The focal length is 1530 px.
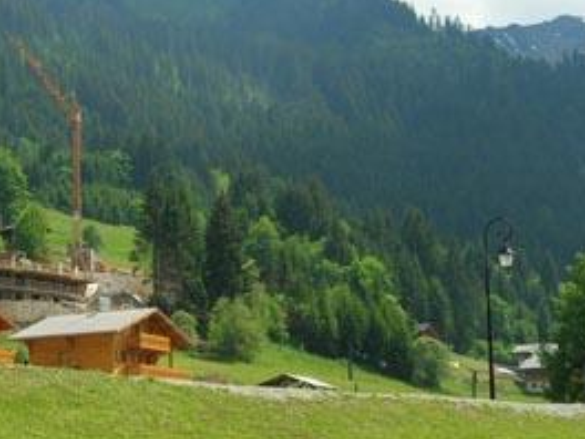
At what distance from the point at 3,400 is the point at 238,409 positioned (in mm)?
7370

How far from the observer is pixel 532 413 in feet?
159

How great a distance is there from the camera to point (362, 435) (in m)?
38.8

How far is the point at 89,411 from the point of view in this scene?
33.7m

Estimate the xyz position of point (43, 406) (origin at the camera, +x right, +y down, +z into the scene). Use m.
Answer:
(-5.42, 4.07, 33.02)

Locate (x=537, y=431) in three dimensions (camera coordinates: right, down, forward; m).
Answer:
(7.18, 6.22, 45.33)

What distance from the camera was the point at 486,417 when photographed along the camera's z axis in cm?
4517

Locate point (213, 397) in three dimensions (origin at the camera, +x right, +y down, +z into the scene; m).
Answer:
(-1.98, 4.50, 38.55)

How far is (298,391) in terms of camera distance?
138ft

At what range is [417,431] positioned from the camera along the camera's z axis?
41033 millimetres

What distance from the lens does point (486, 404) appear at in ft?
155

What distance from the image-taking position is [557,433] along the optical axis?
45.8 meters

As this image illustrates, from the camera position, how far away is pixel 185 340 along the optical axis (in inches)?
2829
